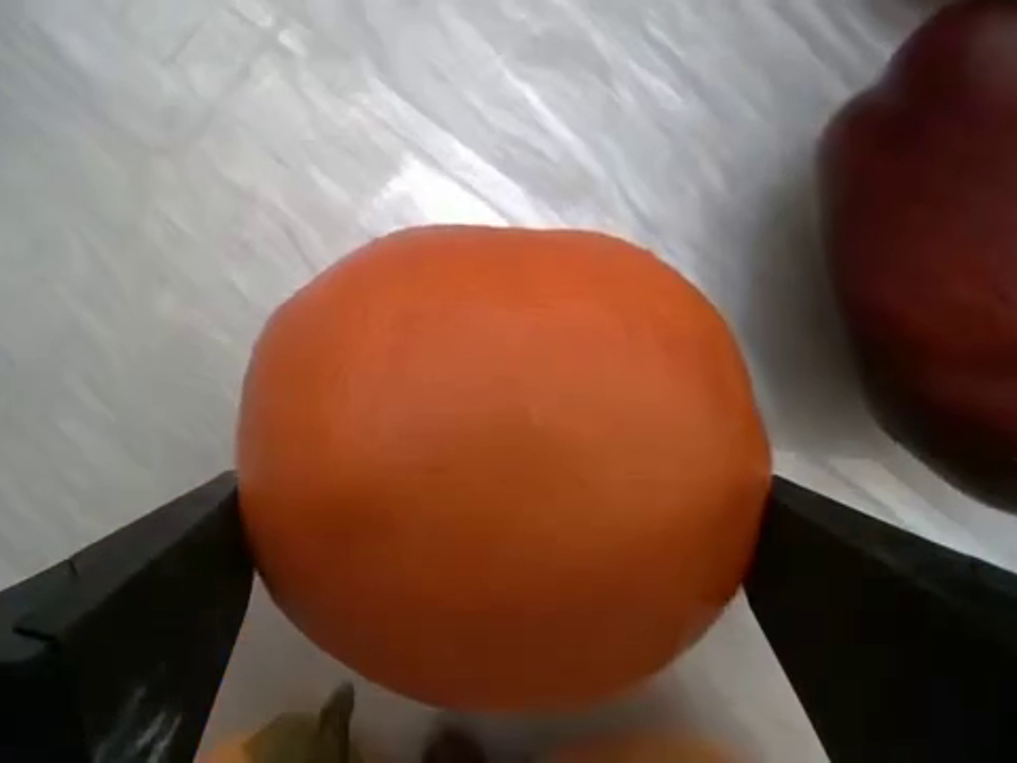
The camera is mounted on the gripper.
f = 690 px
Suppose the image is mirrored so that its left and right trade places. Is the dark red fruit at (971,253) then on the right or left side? left
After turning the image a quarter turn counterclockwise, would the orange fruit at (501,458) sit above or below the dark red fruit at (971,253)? below
